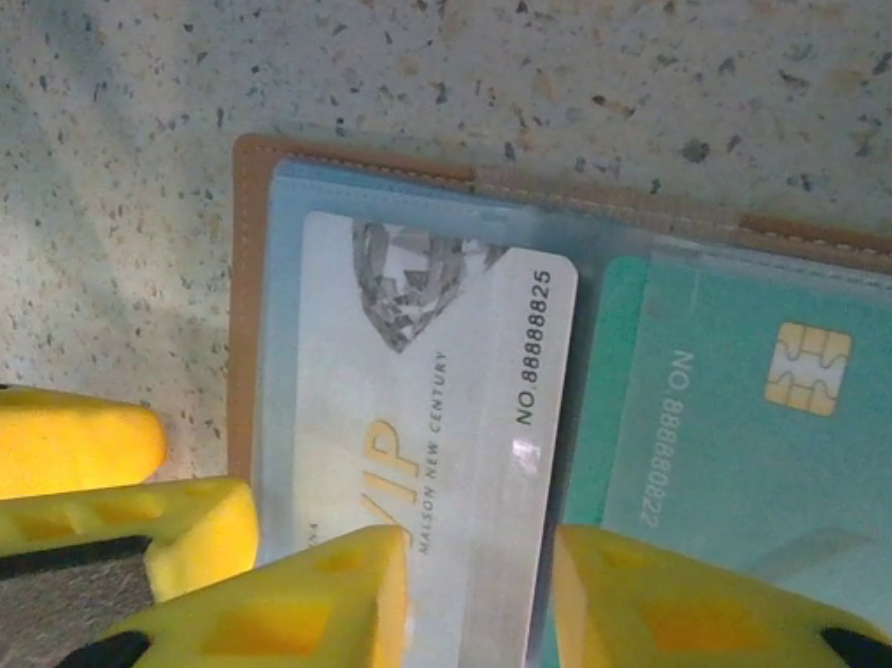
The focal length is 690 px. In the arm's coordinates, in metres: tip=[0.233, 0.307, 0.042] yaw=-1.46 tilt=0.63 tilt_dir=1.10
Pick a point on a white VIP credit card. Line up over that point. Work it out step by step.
White VIP credit card: pixel (433, 337)
Going straight down, the gripper lands at: (552, 499)
Error right in the picture ≈ -0.022 m
Error up in the picture ≈ 0.026 m
Picture right, in the arm's axes = (cos(yaw), sin(yaw)) = (cos(-1.46), sin(-1.46)) = (0.111, -0.994)
Picture up, in the arm's axes = (-sin(yaw), cos(yaw)) = (0.994, 0.111)
Move = error right × picture right + error up × picture up = -0.022 × (0.111, -0.994) + 0.026 × (0.994, 0.111) = (0.023, 0.025) m
New position = tip + move = (0.233, 0.307) + (0.023, 0.025) = (0.256, 0.332) m
Length of the move = √(0.023² + 0.025²) = 0.034 m
Lined up before the move (within 0.02 m)? 0.034 ≥ 0.02, so no
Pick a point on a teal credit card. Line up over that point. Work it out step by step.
Teal credit card: pixel (822, 442)
Going straight down, the gripper lands at: (552, 499)
Error right in the picture ≈ 0.039 m
Error up in the picture ≈ 0.016 m
Picture right, in the arm's axes = (cos(yaw), sin(yaw)) = (cos(-1.46), sin(-1.46)) = (0.111, -0.994)
Picture up, in the arm's axes = (-sin(yaw), cos(yaw)) = (0.994, 0.111)
Move = error right × picture right + error up × picture up = 0.039 × (0.111, -0.994) + 0.016 × (0.994, 0.111) = (0.020, -0.037) m
New position = tip + move = (0.233, 0.307) + (0.020, -0.037) = (0.253, 0.270) m
Length of the move = √(0.020² + (-0.037)²) = 0.042 m
Lined up before the move (within 0.02 m)? 0.042 ≥ 0.02, so no
